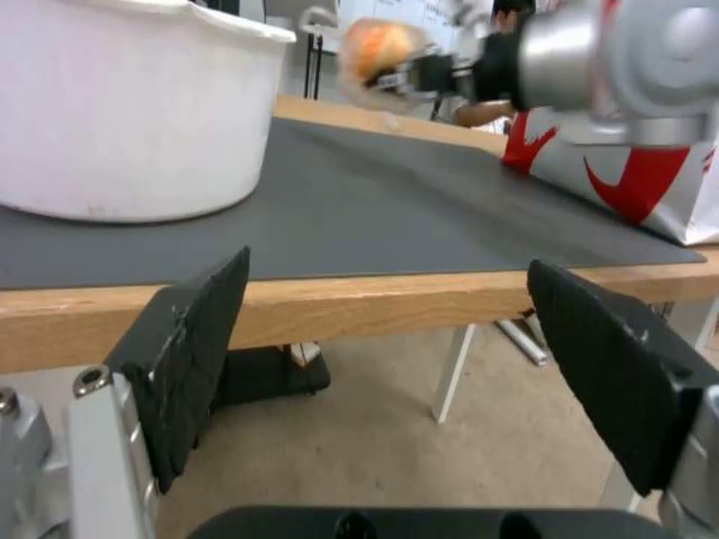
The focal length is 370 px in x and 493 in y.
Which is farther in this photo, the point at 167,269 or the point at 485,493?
the point at 485,493

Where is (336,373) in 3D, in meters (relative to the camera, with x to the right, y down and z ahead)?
(-0.086, 0.303, 1.408)

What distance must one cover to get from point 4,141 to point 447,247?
277mm

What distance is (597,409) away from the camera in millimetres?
96

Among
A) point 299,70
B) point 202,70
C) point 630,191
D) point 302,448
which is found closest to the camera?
point 202,70

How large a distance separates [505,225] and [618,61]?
0.446 ft

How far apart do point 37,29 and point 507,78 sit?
1.137 feet

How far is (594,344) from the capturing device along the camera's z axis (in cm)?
9.7

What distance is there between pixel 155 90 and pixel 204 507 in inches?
37.60

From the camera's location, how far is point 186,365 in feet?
0.292

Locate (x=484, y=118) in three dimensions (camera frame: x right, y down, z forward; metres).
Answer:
(0.705, -0.640, 2.024)

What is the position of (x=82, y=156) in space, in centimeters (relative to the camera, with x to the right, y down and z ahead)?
(-14.5, -4.5, 18.6)

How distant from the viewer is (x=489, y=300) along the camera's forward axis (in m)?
0.261

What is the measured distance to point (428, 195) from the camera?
38.9 cm

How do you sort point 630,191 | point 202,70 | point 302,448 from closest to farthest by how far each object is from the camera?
point 202,70, point 630,191, point 302,448

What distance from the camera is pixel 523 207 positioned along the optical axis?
17.00 inches

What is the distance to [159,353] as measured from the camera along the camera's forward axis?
79 millimetres

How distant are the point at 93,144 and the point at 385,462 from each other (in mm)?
1107

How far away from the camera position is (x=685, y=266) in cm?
39.1

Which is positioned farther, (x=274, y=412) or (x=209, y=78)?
(x=274, y=412)

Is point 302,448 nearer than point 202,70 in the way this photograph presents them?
No

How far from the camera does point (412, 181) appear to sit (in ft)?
1.374
